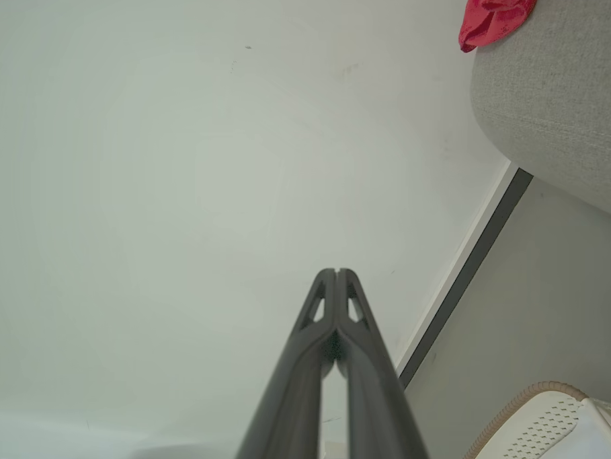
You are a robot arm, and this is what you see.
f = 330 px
Question: distance camera the surface at (393, 265)
Options: 73.4 centimetres | 181.4 centimetres | 115.4 centimetres | 285.1 centimetres
Answer: 73.4 centimetres

Question: how far away is the surface at (340, 76) from the camera in this shot
Options: 121.7 centimetres | 258.5 centimetres | 548.8 centimetres | 57.3 centimetres
Answer: 57.3 centimetres

Question: Estimate the true distance between the surface at (26, 7) and the surface at (500, 367).
Options: 100.8 centimetres | 52.3 centimetres | 194.5 centimetres
Answer: 100.8 centimetres

